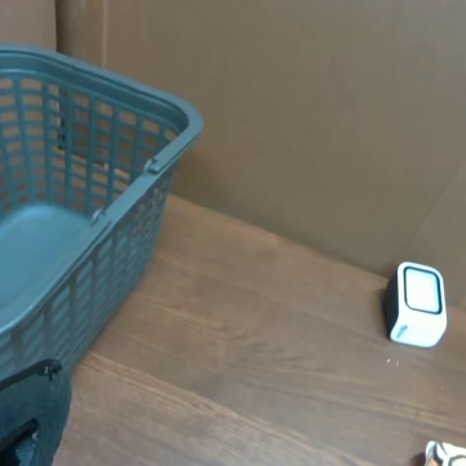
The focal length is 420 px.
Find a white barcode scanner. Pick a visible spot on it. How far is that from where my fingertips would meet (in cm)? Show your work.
Where the fingertips would meet: pixel (281, 383), depth ≈ 9.5 cm
White barcode scanner: pixel (414, 293), depth ≈ 71.7 cm
Forward = object depth − fingertip depth = 71.7 − 9.5 = 62.2 cm
Right of the fingertips ≈ 22.1 cm
Down from the fingertips ≈ 6.7 cm
Distance = √(forward² + right² + down²) = √(62.2² + 22.1² + 6.7²) = 66.3 cm
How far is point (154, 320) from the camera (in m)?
0.623
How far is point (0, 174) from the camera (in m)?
0.636
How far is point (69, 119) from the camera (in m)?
0.625
